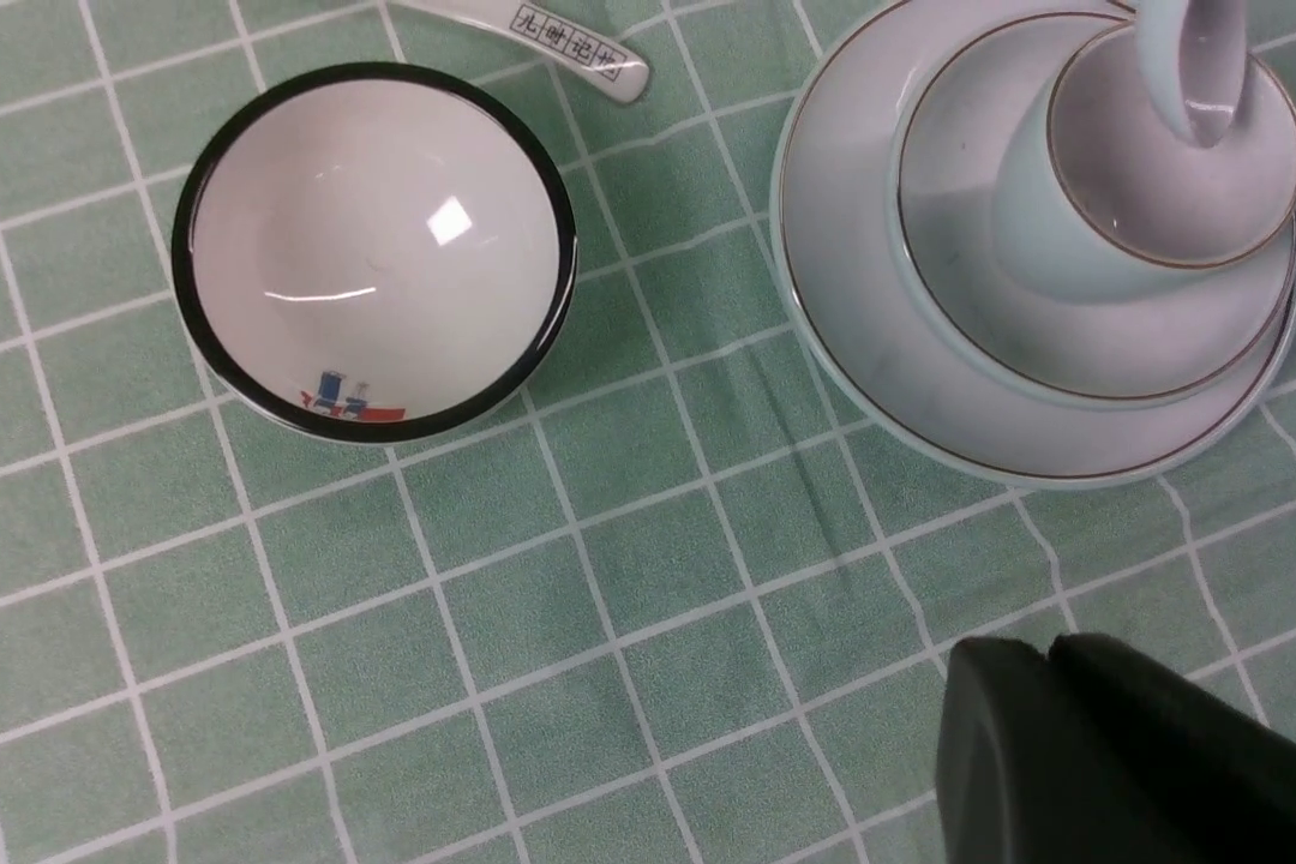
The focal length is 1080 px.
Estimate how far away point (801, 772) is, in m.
0.344
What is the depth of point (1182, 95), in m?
0.314
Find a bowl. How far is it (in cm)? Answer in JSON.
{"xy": [378, 244], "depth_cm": 34.0}
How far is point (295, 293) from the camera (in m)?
0.328
